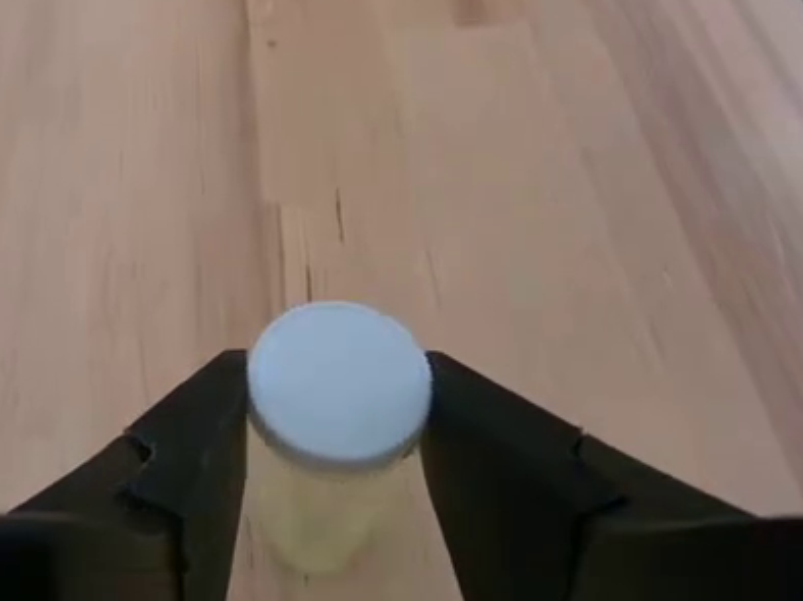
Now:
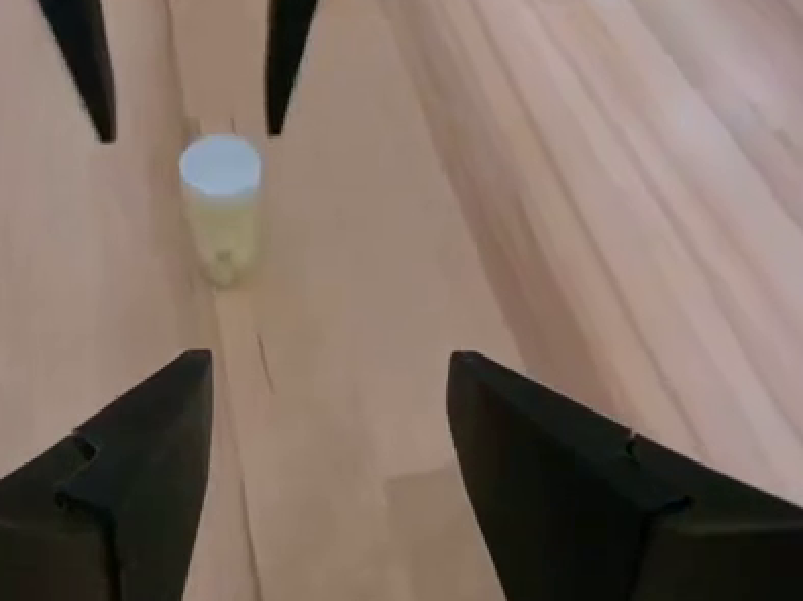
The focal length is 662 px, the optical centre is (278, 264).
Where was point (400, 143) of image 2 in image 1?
[636, 272]
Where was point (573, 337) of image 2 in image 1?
out of view
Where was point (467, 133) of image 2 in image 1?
[761, 258]
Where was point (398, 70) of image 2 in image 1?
[624, 128]
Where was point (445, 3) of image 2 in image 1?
[696, 9]
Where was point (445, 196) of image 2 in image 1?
[730, 392]
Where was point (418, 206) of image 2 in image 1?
[680, 410]
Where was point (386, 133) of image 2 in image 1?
[609, 250]
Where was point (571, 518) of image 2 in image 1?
on the gripper
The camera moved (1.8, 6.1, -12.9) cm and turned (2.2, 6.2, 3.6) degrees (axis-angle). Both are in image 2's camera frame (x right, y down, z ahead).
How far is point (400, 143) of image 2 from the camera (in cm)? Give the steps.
Match in image 1: (636, 272)
Lens distortion: small
With the camera's turn undone = (636, 272) rotated by (-2.2, -6.2, -3.6) degrees = (549, 277)
Parallax in x = 549 - 400 = 149 px
Pixels from centre = 549 - 278 = 271 px
Depth = (focal length · move right - pixels from centre · move ahead) / parallax = (662 · 1.8 - 271 · (-12.9)) / 149 = (1191.6 - (-3495.9)) / 149 = 4687.5 / 149 = 31.5 cm
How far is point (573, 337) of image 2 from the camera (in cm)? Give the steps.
Match in image 1: out of view, so can't triangulate
Estimated depth ≈ 25.9 cm
